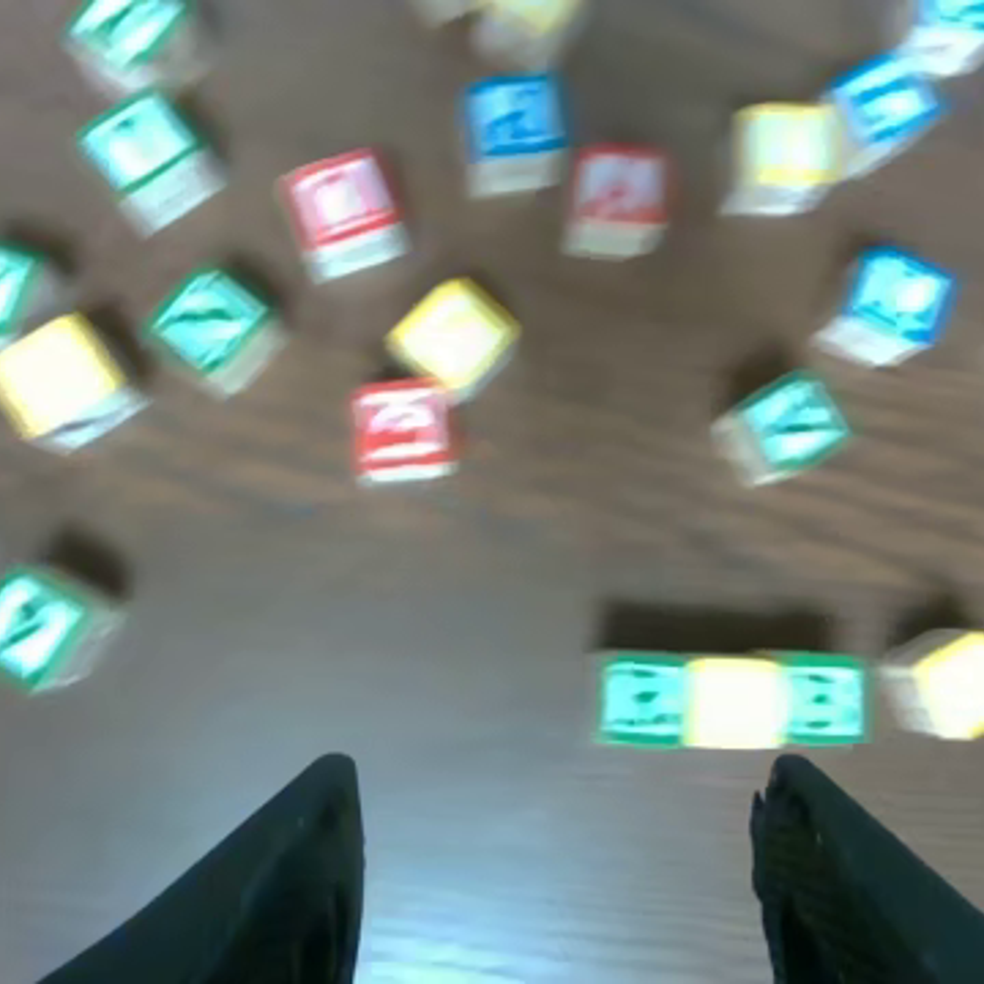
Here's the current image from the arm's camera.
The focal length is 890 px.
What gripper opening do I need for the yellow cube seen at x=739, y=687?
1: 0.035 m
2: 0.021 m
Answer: 1
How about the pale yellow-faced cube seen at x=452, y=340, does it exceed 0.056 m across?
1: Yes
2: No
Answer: 2
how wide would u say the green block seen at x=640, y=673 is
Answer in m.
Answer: 0.029 m
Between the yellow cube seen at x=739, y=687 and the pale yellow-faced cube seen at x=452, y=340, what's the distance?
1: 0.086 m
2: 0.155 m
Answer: 2
